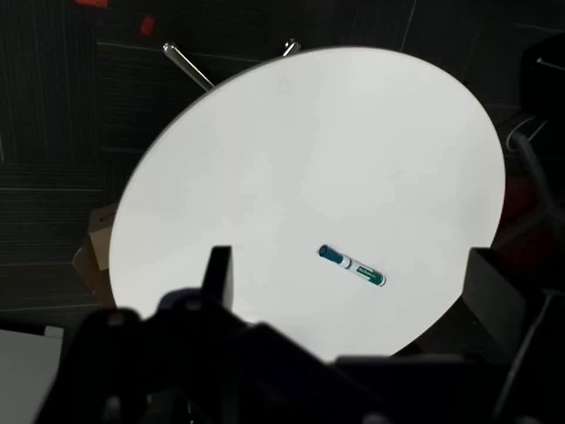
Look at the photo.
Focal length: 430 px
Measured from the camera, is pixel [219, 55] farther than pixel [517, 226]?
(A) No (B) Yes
(A) No
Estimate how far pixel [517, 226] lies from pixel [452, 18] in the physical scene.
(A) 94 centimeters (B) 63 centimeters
(A) 94 centimeters
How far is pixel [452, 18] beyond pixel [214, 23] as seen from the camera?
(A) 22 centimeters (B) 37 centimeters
(A) 22 centimeters
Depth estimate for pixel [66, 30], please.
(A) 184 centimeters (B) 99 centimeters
(B) 99 centimeters
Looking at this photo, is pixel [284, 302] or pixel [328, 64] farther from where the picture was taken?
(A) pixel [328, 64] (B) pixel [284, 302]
(B) pixel [284, 302]
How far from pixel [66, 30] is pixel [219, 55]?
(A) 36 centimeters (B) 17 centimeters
(A) 36 centimeters
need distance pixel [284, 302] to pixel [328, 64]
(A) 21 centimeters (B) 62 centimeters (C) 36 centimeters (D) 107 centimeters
(C) 36 centimeters
